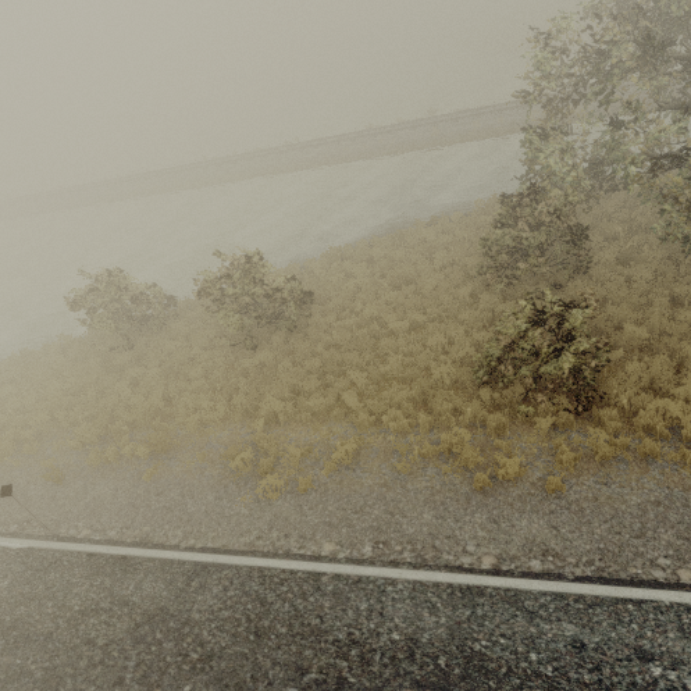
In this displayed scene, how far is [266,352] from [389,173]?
18447 mm

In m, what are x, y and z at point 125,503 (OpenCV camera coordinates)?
(-5.33, 3.83, 10.67)

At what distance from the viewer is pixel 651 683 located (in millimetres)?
6084

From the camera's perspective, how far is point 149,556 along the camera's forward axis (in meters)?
9.21

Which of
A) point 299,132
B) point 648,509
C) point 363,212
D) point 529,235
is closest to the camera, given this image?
point 648,509

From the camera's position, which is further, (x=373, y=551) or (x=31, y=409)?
(x=31, y=409)

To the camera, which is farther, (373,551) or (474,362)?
(474,362)

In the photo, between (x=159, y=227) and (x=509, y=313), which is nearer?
(x=509, y=313)

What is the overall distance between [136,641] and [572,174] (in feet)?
47.6

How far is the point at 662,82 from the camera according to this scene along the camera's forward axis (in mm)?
11056

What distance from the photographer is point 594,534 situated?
7.96m

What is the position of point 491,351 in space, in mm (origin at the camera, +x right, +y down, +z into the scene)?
(3354, 119, 10344)

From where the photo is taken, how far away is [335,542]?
8.79 m

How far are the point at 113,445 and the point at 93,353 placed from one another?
5.38 metres

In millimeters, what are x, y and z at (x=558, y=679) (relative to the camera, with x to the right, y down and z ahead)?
(2958, 4647, 6303)

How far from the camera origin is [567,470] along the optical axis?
902cm

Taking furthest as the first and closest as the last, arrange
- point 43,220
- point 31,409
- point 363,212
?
point 43,220 → point 363,212 → point 31,409

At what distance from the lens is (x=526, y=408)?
10.2 m

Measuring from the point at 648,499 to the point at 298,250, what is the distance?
16724mm

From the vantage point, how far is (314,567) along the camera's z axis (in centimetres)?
832
